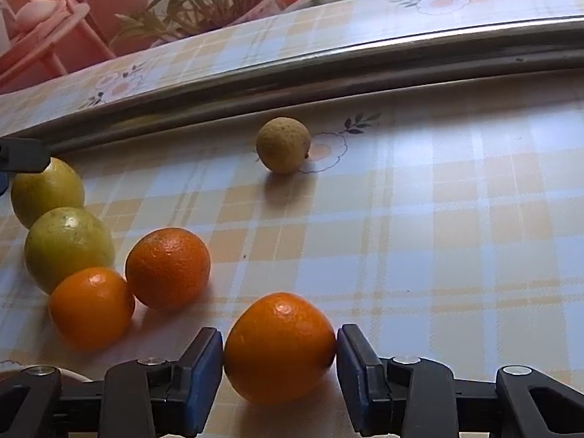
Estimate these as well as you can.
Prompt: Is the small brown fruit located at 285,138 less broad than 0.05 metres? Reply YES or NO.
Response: YES.

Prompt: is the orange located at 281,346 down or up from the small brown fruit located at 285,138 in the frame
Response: Down.

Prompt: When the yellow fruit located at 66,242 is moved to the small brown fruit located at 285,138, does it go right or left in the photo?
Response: Right.

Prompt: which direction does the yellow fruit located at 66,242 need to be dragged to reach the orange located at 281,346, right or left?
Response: Right.

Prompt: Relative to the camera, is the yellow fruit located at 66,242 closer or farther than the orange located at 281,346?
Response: Farther.

